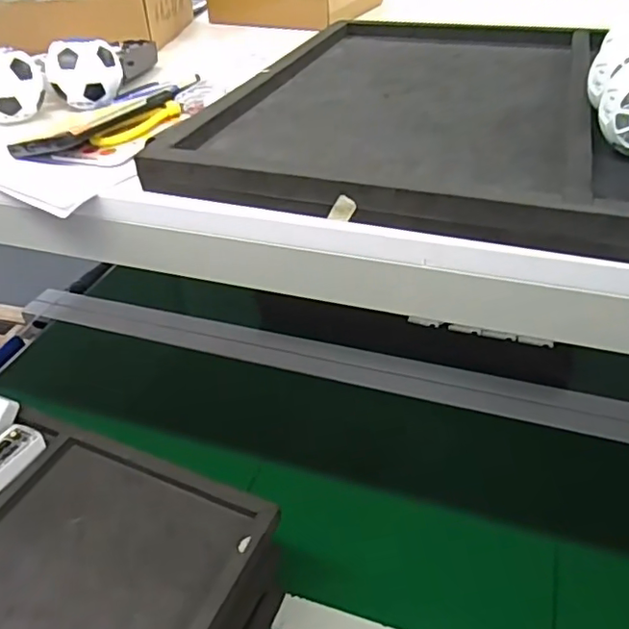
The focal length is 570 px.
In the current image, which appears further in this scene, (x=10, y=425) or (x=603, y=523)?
(x=603, y=523)

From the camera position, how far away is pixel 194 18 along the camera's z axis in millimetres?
847

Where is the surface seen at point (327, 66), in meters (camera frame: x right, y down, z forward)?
(0.013, -0.251, 0.570)

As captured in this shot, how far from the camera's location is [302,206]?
353 millimetres

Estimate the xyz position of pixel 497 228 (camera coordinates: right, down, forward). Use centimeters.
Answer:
(10.3, -4.8, 31.7)

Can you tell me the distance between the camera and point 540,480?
0.953 metres

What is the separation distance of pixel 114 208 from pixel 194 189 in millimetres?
61

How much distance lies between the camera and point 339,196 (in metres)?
0.339

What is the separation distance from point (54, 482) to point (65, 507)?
0.038m

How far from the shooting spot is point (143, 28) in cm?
67.6

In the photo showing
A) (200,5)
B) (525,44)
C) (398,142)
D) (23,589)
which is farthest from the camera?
(200,5)

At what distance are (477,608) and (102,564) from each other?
0.421 meters

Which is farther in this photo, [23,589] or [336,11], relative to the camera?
[336,11]

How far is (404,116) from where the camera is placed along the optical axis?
0.459 m

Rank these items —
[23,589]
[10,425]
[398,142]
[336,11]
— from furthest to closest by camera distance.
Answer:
[336,11], [10,425], [23,589], [398,142]

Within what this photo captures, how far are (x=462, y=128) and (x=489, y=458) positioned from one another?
0.712 metres

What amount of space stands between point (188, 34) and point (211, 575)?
2.267ft

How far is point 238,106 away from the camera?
47.2cm

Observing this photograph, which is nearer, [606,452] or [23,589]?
[23,589]

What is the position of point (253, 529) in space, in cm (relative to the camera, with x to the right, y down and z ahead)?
(-6.0, 20.9, 56.1)

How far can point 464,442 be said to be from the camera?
1.013 metres

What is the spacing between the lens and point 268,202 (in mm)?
362

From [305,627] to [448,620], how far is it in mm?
168
